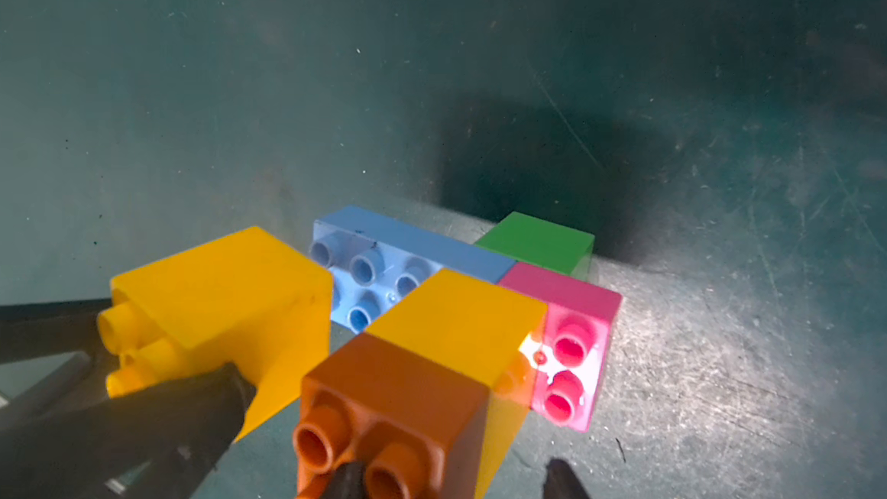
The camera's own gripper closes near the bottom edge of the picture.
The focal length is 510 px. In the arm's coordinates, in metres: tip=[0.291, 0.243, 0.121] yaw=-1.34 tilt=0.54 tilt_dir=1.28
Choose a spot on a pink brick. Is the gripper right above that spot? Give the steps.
Pink brick: at (584, 307)
Going straight down, the gripper lands at: (440, 496)
Gap right in the picture ≈ 0.013 m
Gap up in the picture ≈ 0.017 m
Picture right, in the arm's axes = (cos(yaw), sin(yaw)) = (cos(-1.34), sin(-1.34)) = (0.229, -0.973)
Picture up, in the arm's axes = (-sin(yaw), cos(yaw)) = (0.973, 0.229)
Move = gap right × picture right + gap up × picture up = 0.013 × (0.229, -0.973) + 0.017 × (0.973, 0.229) = (0.020, -0.009) m
Goal = tip + move = (0.291, 0.243) + (0.020, -0.009) = (0.311, 0.234) m
Distance to move = √(0.020² + (-0.009)²) = 0.022 m
Lined up (within 0.02 m)? 0.022 ≥ 0.02, so no
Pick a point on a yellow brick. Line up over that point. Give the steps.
Yellow brick: at (232, 300)
Going straight down, the gripper lands at: (440, 496)
Gap right in the picture ≈ -0.056 m
Gap up in the picture ≈ 0.024 m
Picture right, in the arm's axes = (cos(yaw), sin(yaw)) = (cos(-1.34), sin(-1.34)) = (0.229, -0.973)
Picture up, in the arm's axes = (-sin(yaw), cos(yaw)) = (0.973, 0.229)
Move = gap right × picture right + gap up × picture up = -0.056 × (0.229, -0.973) + 0.024 × (0.973, 0.229) = (0.011, 0.060) m
Goal = tip + move = (0.291, 0.243) + (0.011, 0.060) = (0.302, 0.303) m
Distance to move = √(0.011² + 0.060²) = 0.061 m
Lined up already (within 0.02 m)? 0.061 ≥ 0.02, so no
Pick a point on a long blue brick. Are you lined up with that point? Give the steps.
Long blue brick: at (380, 256)
Going straight down, the gripper lands at: (440, 496)
Gap right in the picture ≈ -0.048 m
Gap up in the picture ≈ 0.022 m
Picture right, in the arm's axes = (cos(yaw), sin(yaw)) = (cos(-1.34), sin(-1.34)) = (0.229, -0.973)
Picture up, in the arm's axes = (-sin(yaw), cos(yaw)) = (0.973, 0.229)
Move = gap right × picture right + gap up × picture up = -0.048 × (0.229, -0.973) + 0.022 × (0.973, 0.229) = (0.010, 0.052) m
Goal = tip + move = (0.291, 0.243) + (0.010, 0.052) = (0.301, 0.295) m
Distance to move = √(0.010² + 0.052²) = 0.053 m
Lined up (within 0.02 m)? 0.053 ≥ 0.02, so no
